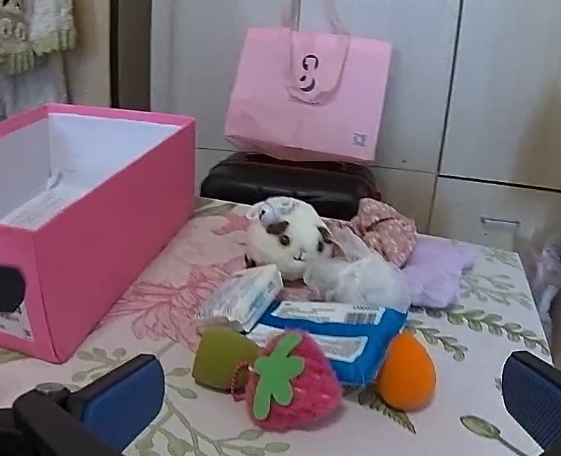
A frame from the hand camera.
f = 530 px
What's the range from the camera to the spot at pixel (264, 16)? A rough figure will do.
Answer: 114 centimetres
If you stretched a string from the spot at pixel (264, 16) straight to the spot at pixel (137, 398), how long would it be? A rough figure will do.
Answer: 115 centimetres
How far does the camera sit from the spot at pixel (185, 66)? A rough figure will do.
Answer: 122 centimetres
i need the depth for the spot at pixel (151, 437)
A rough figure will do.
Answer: 31 centimetres
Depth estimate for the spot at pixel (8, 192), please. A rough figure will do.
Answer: 55 centimetres
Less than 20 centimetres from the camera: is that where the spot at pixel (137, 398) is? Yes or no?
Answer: yes
